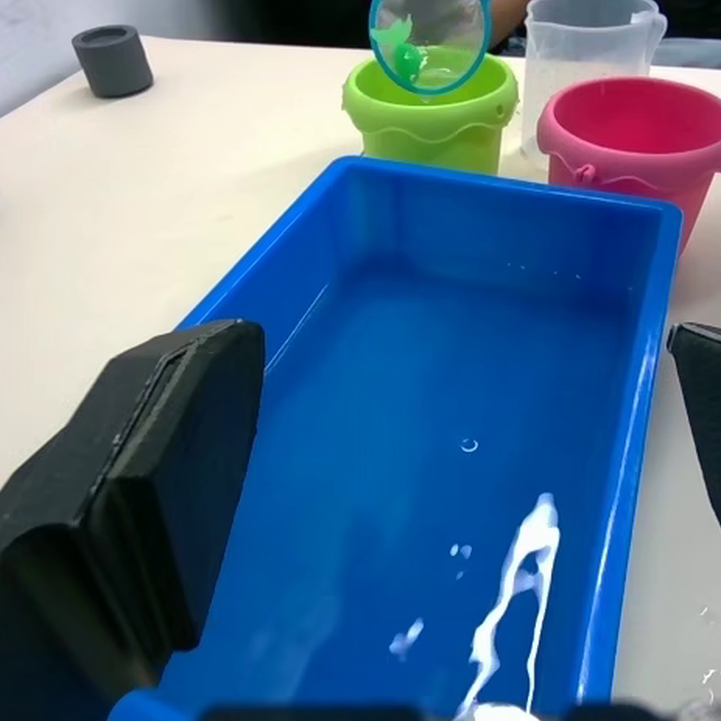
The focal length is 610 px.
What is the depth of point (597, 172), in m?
0.34
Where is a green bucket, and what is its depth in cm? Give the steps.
Pixel: (452, 130)
Opposite edges: (343, 93), (509, 118)
Size in pixels = √((509 - 343)² + (118 - 93)²) = 168 px
Actual size ≈ 10.4 cm
Distance = focal length × actual size / size in pixels = 610 × 10.4 / 168 = 37.8 cm
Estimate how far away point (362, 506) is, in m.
0.26
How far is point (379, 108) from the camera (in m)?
0.36
